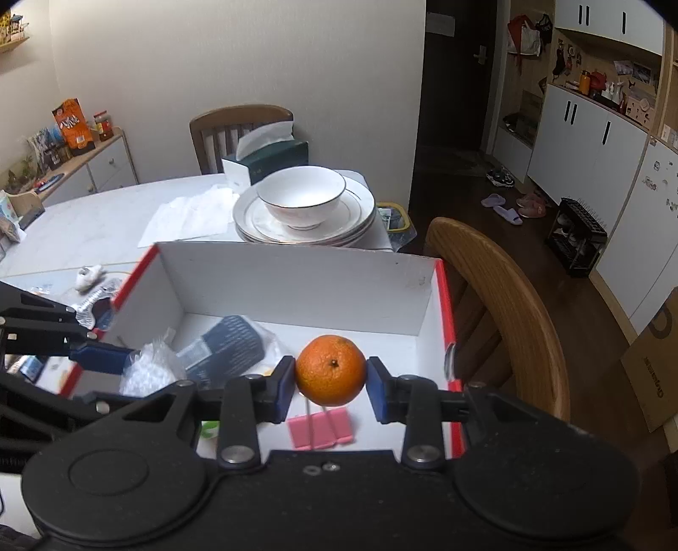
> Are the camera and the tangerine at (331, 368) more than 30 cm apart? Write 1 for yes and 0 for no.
0
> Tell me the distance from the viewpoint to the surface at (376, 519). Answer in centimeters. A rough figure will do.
4 cm or so.
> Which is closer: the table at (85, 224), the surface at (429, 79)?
The table at (85, 224) is closest.
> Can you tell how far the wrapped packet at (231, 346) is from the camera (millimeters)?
I'd estimate 261 mm.
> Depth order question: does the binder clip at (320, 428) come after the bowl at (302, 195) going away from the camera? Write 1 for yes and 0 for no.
0
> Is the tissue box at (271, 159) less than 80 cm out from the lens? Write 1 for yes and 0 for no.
1
